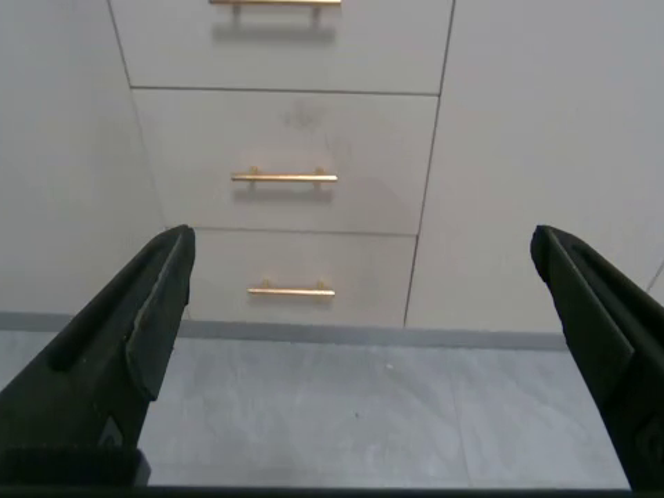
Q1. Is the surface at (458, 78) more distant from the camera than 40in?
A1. Nope

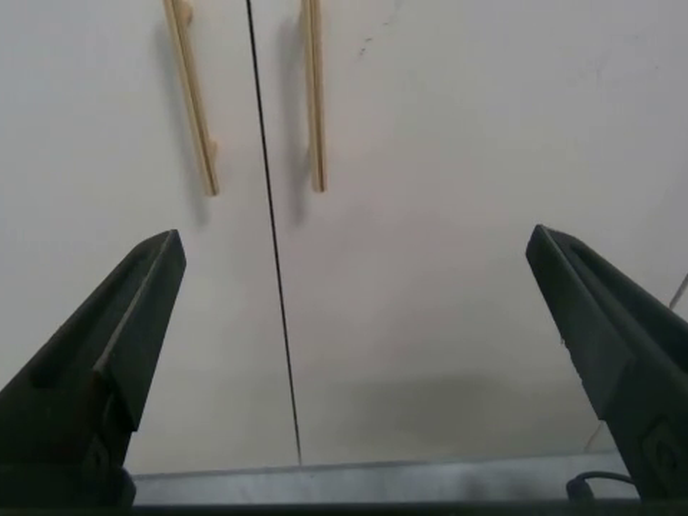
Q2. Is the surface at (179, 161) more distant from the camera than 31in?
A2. Nope

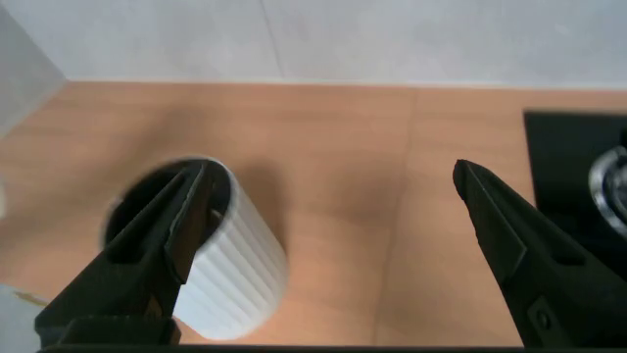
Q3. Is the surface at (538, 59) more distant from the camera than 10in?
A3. Yep

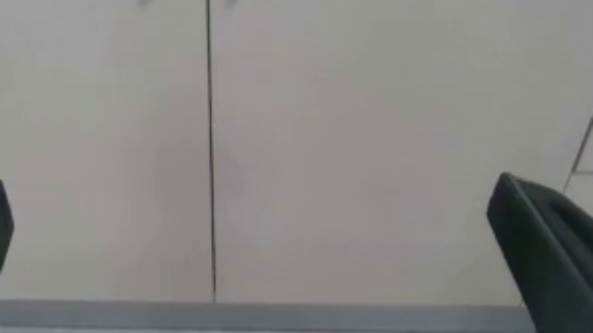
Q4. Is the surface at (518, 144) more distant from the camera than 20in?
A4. Yep

